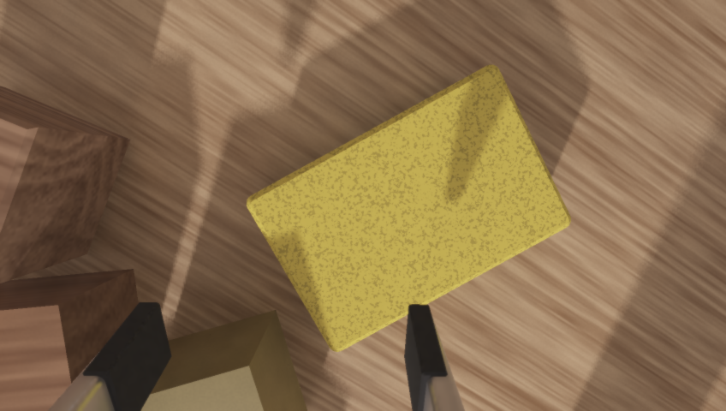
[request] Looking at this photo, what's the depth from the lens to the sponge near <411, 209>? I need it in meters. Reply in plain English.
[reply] The sponge near <411, 209> sits about 0.139 m away.
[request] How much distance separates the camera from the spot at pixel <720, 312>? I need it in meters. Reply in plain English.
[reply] 0.179 m, roughly.
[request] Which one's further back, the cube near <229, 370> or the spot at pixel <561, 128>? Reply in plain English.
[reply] The spot at pixel <561, 128> is the farther one.
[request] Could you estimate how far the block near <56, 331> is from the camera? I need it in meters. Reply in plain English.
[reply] I'd say 0.122 m.
